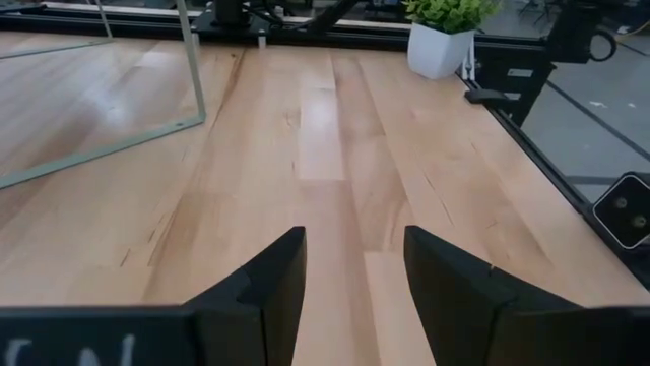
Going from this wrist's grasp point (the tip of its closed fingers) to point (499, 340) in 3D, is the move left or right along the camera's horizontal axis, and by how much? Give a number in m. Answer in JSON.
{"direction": "right", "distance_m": 0.020}

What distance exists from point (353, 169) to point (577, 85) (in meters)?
3.331

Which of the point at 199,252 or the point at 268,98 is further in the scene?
the point at 268,98

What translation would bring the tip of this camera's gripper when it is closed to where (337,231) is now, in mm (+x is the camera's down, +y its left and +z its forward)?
(14, 3, 135)

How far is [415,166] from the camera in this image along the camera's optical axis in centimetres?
31.4

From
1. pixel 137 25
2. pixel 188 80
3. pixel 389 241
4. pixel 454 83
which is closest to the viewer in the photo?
pixel 389 241

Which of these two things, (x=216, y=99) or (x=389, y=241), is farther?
(x=216, y=99)

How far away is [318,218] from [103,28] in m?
0.509

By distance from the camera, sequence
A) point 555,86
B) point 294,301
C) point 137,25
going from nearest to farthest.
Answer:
1. point 294,301
2. point 137,25
3. point 555,86

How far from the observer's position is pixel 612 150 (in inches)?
78.11

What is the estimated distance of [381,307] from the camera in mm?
199

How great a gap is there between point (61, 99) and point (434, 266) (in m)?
0.447

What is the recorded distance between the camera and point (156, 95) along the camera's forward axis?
1.268 ft

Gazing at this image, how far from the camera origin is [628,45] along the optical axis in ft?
11.674

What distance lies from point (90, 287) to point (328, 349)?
14.6 cm

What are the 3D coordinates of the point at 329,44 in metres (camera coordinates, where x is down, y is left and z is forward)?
(-0.239, -0.003, 0.553)

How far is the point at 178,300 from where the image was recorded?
0.632 feet

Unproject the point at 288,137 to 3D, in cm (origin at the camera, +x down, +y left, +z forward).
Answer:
(-4.9, 3.9, 33.6)

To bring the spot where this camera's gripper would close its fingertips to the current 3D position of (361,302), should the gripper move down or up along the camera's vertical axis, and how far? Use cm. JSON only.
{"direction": "down", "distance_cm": 5.2}

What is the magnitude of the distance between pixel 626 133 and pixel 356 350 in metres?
2.833

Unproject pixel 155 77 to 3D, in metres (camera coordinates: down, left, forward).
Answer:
(-0.140, 0.222, 0.422)

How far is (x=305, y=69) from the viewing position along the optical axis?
1.560 ft

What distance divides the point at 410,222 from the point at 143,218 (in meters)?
0.200

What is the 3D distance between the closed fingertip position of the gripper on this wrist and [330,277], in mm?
111

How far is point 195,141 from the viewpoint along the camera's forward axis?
1.046 ft

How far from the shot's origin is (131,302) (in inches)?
7.46

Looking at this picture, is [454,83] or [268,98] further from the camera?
[454,83]
